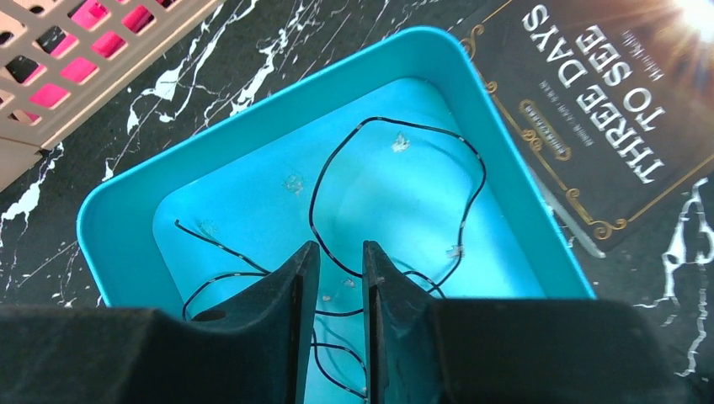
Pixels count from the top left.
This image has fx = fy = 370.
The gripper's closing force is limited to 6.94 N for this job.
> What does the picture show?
A gripper is over a blue tray holding a thin black cable, with a dark book and a beige perforated basket nearby on a black marbled surface.
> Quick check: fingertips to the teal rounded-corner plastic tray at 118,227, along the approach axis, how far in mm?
23
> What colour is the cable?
Black
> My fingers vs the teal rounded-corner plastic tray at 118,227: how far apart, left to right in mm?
107 left
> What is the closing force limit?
6.94 N
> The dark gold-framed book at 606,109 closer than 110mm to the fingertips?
No
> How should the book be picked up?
Grip it gently by its closed edges so the cover and pages don't bend.
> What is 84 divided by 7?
12
